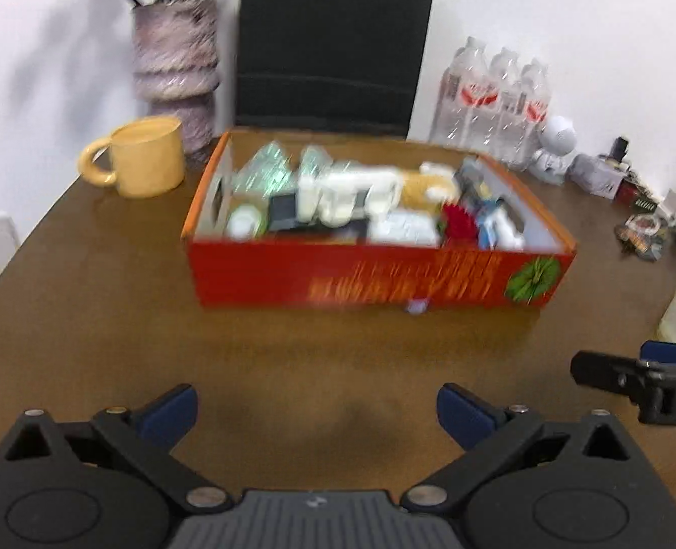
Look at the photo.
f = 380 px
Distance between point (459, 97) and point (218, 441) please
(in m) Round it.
About 0.60 m apart.
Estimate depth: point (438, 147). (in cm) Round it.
45 cm.
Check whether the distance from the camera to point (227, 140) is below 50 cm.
yes
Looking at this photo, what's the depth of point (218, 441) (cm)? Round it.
It's 20 cm away.
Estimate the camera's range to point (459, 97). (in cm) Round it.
I'd estimate 55 cm.
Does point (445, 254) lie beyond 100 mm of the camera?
yes
